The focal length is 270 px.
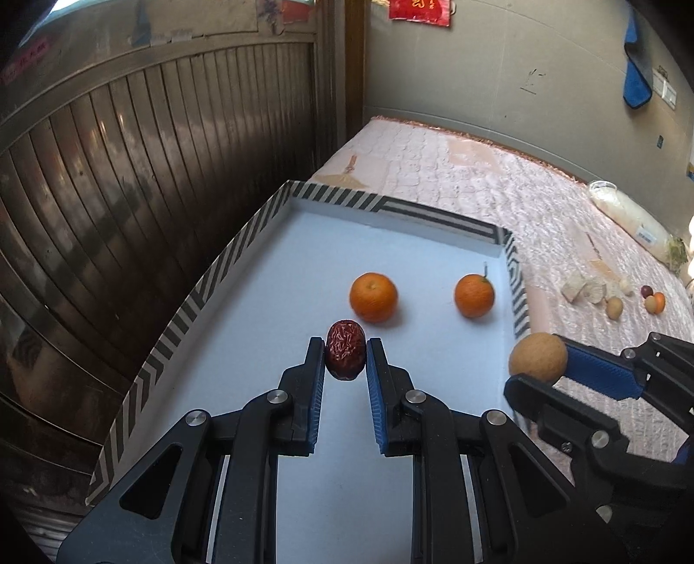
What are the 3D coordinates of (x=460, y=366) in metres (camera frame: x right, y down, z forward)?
(0.081, 0.057, 0.165)

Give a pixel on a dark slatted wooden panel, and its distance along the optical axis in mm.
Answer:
[152, 174], 209 mm

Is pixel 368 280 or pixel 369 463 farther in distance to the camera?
pixel 368 280

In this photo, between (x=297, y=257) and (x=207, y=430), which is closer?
(x=207, y=430)

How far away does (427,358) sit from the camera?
0.171 m

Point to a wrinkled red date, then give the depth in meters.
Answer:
(345, 349), 0.116 meters

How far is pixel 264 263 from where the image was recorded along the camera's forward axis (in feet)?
0.744

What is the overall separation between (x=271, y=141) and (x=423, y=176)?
0.266 m

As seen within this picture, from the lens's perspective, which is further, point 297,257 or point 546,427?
point 297,257

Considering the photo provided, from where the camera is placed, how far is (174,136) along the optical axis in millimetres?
217

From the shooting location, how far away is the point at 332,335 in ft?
0.402

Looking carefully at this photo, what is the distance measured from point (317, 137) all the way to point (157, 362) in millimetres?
587

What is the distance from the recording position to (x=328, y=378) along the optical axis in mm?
162

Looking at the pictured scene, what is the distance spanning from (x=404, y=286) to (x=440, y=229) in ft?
0.242

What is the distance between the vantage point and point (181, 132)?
0.738 ft

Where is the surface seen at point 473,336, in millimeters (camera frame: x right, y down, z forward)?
(97, 39, 180)

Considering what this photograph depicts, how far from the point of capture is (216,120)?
269 mm

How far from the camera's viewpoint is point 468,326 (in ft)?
0.607

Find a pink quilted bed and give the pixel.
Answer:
(499, 187)

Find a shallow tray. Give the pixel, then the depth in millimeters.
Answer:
[208,282], 176 millimeters

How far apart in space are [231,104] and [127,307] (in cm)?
28.8
